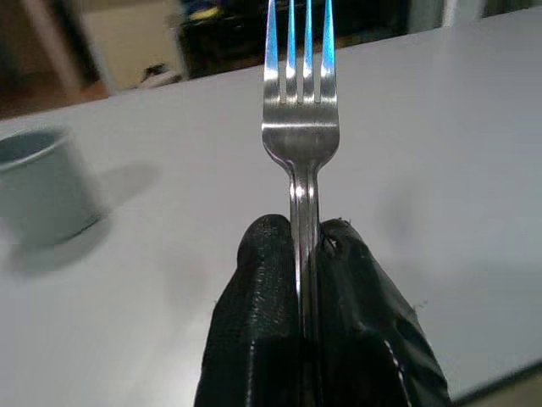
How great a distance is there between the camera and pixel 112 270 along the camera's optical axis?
272mm

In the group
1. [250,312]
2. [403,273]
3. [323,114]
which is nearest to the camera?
[250,312]

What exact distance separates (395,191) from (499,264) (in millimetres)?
104

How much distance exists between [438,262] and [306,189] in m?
0.18

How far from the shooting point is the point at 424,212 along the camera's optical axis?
289mm

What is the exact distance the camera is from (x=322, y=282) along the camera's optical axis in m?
0.07

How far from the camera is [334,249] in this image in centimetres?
7.9

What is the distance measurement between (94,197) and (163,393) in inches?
8.10

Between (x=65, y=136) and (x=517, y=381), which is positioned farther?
(x=65, y=136)

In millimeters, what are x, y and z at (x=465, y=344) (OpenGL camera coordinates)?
(109, -81, -197)

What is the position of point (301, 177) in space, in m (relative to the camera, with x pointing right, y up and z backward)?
(0.008, 0.008, -0.107)

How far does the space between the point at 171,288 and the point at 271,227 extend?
7.27 inches

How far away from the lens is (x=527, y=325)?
203mm

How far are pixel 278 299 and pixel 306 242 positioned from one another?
0.092ft

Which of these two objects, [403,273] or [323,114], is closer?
[323,114]

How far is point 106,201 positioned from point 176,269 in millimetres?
143

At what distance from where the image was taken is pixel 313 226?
3.70 inches

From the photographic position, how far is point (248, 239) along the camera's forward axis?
87mm

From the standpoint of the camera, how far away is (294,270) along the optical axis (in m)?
0.08

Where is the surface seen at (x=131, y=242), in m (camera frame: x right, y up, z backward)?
(-0.122, -0.035, -0.298)

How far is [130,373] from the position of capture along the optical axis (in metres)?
0.20

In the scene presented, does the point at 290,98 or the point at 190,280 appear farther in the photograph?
the point at 190,280

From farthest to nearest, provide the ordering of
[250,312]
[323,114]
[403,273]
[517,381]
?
[403,273], [517,381], [323,114], [250,312]
